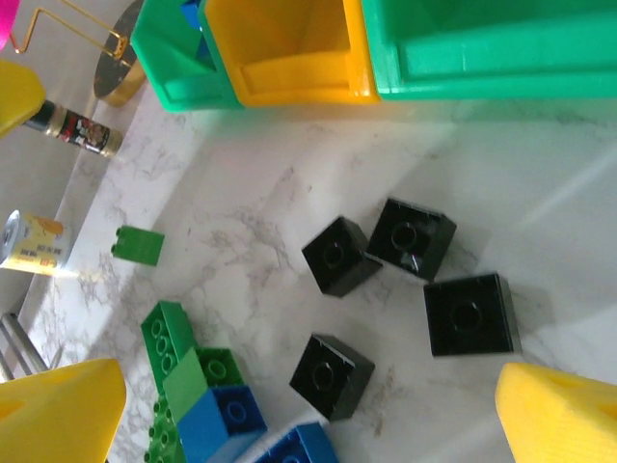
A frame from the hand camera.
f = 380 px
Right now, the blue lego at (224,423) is 6 in from the gripper tips.
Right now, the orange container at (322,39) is 10 in from the gripper tips.
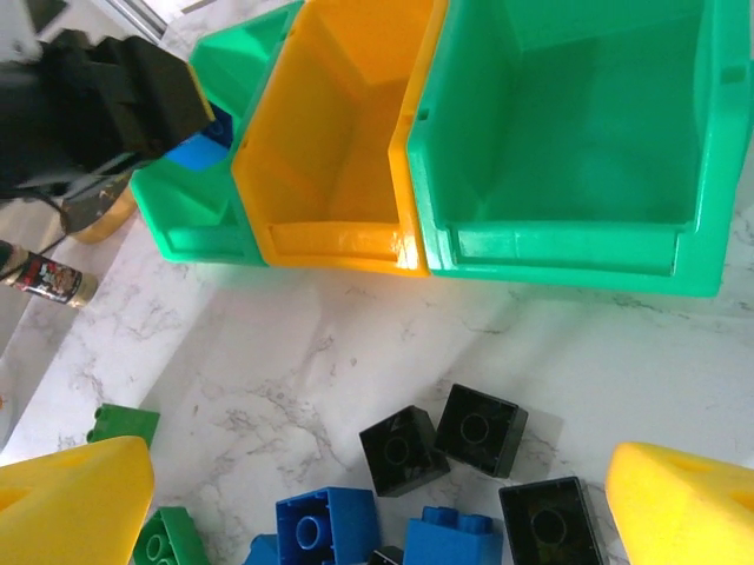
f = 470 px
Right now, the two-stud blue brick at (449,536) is 4 in from the gripper tips.
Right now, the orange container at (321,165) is 10 in from the gripper tips.
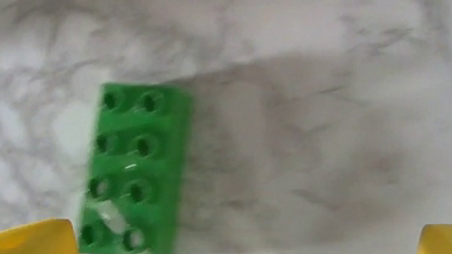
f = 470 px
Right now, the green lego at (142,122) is 4 in from the gripper tips.
